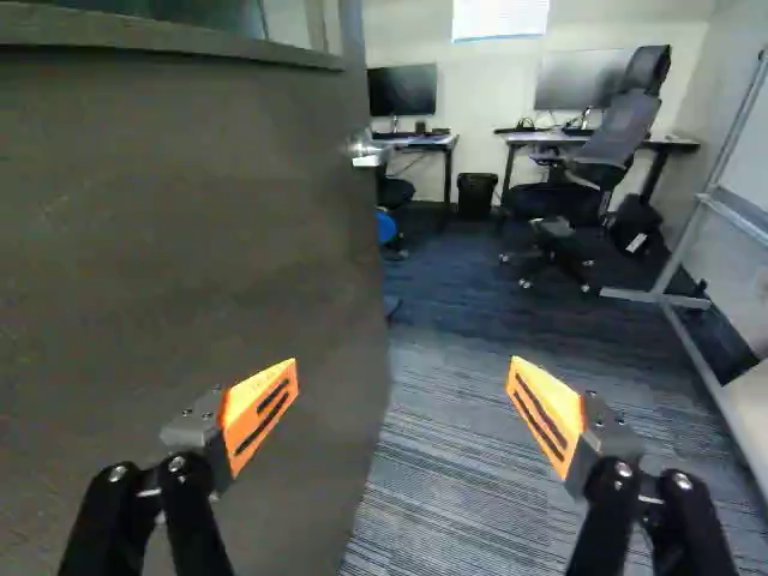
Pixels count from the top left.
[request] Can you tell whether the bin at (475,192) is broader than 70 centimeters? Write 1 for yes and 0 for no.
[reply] 0
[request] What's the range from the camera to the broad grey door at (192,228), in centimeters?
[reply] 27.3 centimeters
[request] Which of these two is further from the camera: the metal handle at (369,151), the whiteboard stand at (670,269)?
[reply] the whiteboard stand
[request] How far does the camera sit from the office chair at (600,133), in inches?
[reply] 64.8 inches
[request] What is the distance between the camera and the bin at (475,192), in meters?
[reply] 2.722 meters
